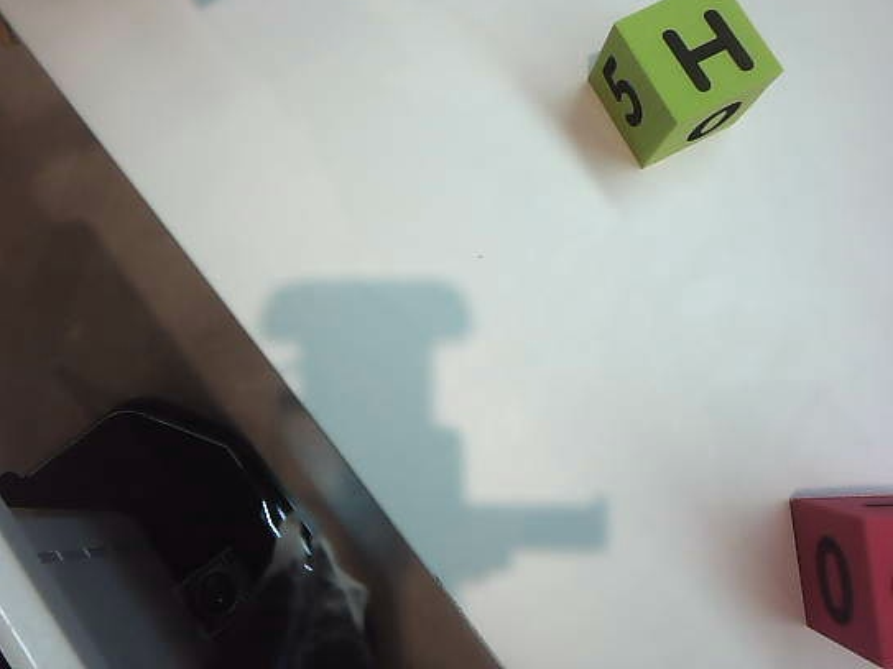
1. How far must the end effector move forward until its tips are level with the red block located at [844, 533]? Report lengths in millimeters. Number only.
125
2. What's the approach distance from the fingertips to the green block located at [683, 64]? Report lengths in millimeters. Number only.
246
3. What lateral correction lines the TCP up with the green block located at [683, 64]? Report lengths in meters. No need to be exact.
0.13 to the right
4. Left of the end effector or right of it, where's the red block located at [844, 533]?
right
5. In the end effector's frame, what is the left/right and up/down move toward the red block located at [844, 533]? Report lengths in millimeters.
178 to the right, 143 down
